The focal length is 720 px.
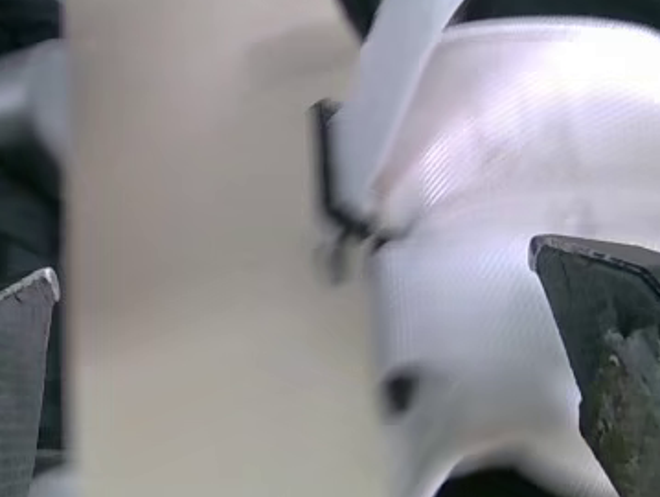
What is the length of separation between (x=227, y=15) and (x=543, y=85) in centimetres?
12.7

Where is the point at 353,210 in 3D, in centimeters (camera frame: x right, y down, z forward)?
(0.5, -0.8, 15.6)

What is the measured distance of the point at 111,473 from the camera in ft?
0.686

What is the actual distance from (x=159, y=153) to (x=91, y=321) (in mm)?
59

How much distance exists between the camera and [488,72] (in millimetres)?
153

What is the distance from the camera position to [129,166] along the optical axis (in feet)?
0.765

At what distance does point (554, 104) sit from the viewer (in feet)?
0.480

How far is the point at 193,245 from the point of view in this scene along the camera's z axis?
8.77 inches

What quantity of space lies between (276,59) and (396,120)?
0.330 feet

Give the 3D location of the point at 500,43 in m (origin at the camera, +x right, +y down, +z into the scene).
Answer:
(0.036, -0.043, 0.155)

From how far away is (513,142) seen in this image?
5.71 inches

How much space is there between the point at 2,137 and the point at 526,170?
0.318 meters

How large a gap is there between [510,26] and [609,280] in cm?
8.5

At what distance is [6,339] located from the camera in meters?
0.083

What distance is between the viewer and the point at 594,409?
0.094 m

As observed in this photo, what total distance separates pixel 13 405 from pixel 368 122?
91 mm

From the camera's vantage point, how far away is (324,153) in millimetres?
161

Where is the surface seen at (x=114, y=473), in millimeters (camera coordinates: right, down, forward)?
(-64, 67, 209)
